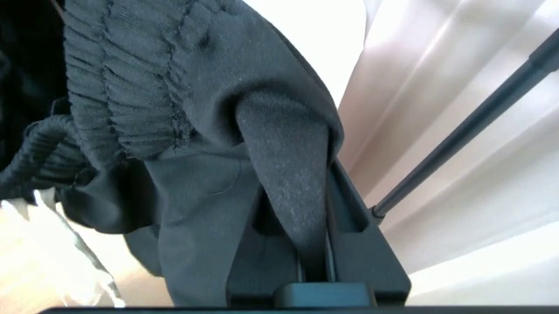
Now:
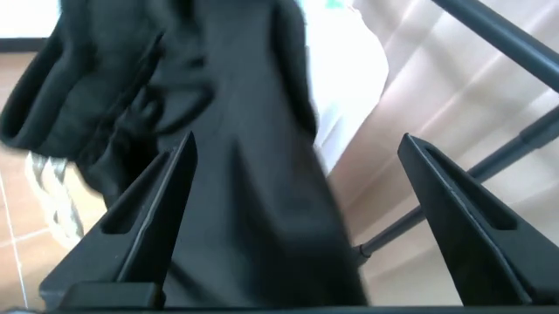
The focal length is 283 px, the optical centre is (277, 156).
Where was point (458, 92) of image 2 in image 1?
[451, 15]
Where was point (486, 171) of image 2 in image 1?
[492, 110]
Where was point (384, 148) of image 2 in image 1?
[381, 95]
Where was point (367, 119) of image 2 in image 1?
[355, 69]
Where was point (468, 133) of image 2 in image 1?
[468, 61]
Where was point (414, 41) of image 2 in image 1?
out of view
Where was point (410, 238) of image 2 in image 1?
[425, 182]
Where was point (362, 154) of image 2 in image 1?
[359, 106]
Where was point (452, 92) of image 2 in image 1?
[444, 15]
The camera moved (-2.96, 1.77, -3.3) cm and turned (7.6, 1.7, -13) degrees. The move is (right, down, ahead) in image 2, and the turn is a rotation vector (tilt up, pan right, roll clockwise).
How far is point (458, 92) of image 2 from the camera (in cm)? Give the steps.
Same point in image 1: (451, 15)
Lens distortion: small
Without the rotation = (451, 15) rotated by (-7.6, -1.7, 13) degrees = (454, 99)
Shift in y = 99 - 92 = 7 px, too small to triangulate
Estimated depth ≈ 49.1 cm
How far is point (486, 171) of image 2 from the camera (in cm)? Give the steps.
Same point in image 1: (492, 110)
Lens distortion: small
Without the rotation = (492, 110) rotated by (-7.6, -1.7, 13) degrees = (479, 195)
Shift in y = 195 - 171 = 24 px
Pixels from centre = 195 - 156 = 39 px
Depth = (focal length × move down - pixels from centre × move ahead) / shift = (283 × 1.77 - 39 × (-3.3)) / 24 = (500.91 - (-128.7)) / 24 = 629.61 / 24 = 26.2 cm
